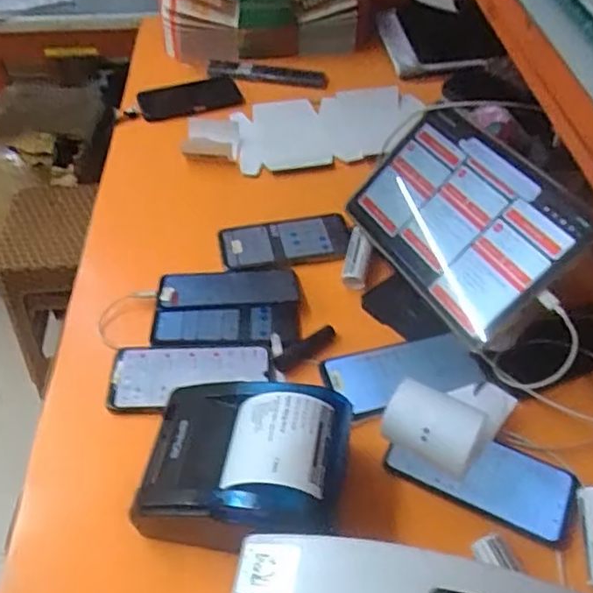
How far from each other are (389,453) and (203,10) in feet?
2.699

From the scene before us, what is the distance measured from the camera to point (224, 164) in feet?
2.895

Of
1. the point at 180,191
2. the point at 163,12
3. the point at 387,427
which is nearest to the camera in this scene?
the point at 387,427

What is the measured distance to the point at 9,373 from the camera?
1.566m

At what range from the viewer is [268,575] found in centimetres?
36.5

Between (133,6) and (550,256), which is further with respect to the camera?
(133,6)

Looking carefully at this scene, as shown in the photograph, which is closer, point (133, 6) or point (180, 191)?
point (180, 191)

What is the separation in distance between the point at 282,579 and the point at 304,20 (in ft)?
3.142

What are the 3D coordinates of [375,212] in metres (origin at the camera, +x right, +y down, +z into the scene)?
(0.092, -0.099, 0.706)

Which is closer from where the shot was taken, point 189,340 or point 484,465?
point 484,465

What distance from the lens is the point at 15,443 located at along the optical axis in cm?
153.8

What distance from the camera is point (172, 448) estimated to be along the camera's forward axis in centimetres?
49.5

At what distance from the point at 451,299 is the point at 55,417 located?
0.428 meters

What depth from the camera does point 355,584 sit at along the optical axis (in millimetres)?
349

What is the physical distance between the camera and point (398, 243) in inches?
26.80

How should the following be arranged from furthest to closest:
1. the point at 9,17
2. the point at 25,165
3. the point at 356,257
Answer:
1. the point at 25,165
2. the point at 9,17
3. the point at 356,257

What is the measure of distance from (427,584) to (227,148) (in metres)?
0.666

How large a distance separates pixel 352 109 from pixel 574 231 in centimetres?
50.6

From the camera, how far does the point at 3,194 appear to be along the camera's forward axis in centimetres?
143.2

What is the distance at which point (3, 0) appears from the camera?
119.8 centimetres

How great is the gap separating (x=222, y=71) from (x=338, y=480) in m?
0.820

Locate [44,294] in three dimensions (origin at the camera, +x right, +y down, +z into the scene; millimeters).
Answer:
(-537, -4, 1243)

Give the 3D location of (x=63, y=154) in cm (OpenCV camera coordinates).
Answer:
(-55.9, -34.1, 140.9)
